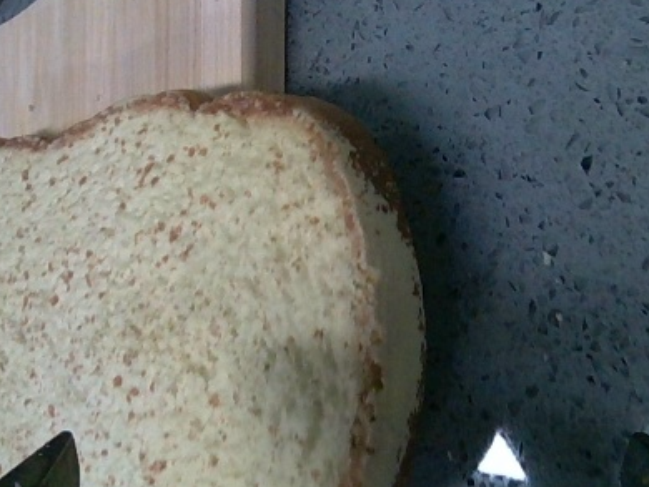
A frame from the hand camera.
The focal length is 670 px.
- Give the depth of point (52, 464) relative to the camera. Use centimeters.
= 8.6
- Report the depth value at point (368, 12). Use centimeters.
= 15.6
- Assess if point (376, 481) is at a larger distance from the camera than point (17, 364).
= No.
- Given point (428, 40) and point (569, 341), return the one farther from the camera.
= point (428, 40)
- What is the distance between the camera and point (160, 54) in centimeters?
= 17.7
